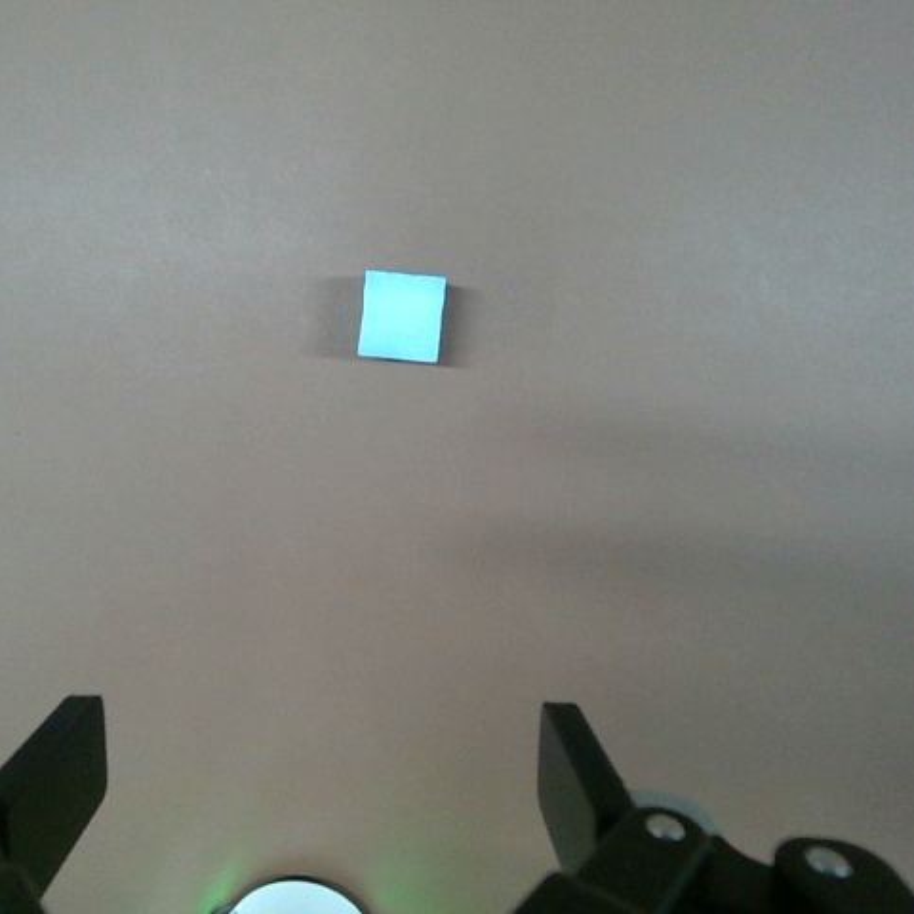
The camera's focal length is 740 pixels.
Q: Seen from my wrist camera, is the sky-blue cube above or below my line, and how far?
A: 14.6 centimeters up.
Q: Is the sky-blue cube left or right of the robot hand?
A: Right.
Q: How far ahead along the tool axis is the sky-blue cube from the TCP?
A: Roughly 38.6 centimeters.
